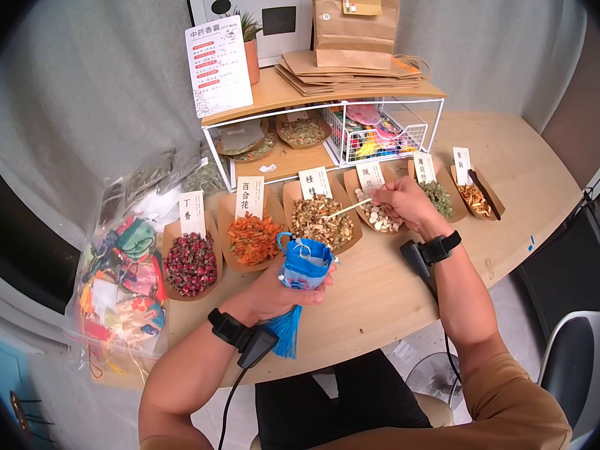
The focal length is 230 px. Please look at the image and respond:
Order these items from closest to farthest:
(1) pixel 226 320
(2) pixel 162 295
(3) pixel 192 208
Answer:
(1) pixel 226 320
(2) pixel 162 295
(3) pixel 192 208

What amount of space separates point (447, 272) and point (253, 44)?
0.533m

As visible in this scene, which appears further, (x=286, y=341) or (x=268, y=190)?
(x=268, y=190)

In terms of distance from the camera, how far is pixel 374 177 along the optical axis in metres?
0.462

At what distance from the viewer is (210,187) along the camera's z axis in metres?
0.478

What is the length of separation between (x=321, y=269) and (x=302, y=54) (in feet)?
1.556

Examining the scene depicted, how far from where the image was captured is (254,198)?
0.445 meters

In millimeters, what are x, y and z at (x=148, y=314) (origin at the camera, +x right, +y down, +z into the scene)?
(-272, 160, 324)

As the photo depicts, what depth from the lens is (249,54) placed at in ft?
1.131

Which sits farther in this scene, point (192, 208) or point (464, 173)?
point (464, 173)

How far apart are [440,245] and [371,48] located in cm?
37.9

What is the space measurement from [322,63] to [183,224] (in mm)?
416

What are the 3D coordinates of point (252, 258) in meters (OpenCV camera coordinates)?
(-0.081, 0.056, 0.384)

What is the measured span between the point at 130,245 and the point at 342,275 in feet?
1.424

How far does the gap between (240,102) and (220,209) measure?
0.202 meters

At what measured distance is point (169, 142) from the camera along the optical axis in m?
0.544

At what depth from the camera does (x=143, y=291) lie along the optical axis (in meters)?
0.345

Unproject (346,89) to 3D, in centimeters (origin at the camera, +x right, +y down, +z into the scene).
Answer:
(7.9, -23.7, 34.8)

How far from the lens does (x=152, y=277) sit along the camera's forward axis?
0.368 metres

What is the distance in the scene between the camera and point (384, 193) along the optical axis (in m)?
0.352

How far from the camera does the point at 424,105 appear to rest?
0.622 m

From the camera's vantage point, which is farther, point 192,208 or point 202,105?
point 192,208

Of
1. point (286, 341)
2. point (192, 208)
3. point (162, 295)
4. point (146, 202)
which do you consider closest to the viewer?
point (286, 341)
